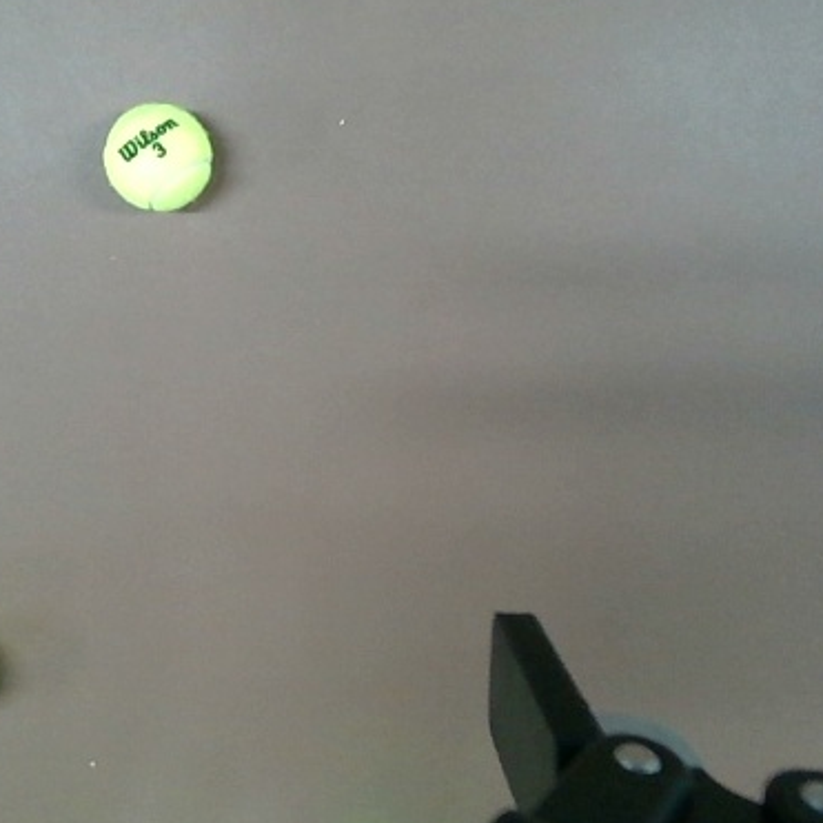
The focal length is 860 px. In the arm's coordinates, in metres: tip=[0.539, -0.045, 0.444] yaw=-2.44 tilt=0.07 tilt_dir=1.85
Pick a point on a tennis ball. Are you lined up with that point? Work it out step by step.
Tennis ball: pixel (156, 149)
Spot straight below the gripper: (296, 328)
Offset right in the picture ≈ -0.083 m
Offset up in the picture ≈ 0.122 m
Picture right, in the arm's axes = (cos(yaw), sin(yaw)) = (cos(-2.44), sin(-2.44)) = (-0.764, -0.645)
Picture up, in the arm's axes = (-sin(yaw), cos(yaw)) = (0.645, -0.764)
Move = offset right · picture right + offset up · picture up = -0.083 · (-0.764, -0.645) + 0.122 · (0.645, -0.764) = (0.142, -0.040) m
Goal = tip + move = (0.539, -0.045) + (0.142, -0.040) = (0.681, -0.085) m
Length of the move = √(0.142² + (-0.040)²) = 0.148 m
Lined up (within 0.02 m)? 0.148 ≥ 0.02, so no
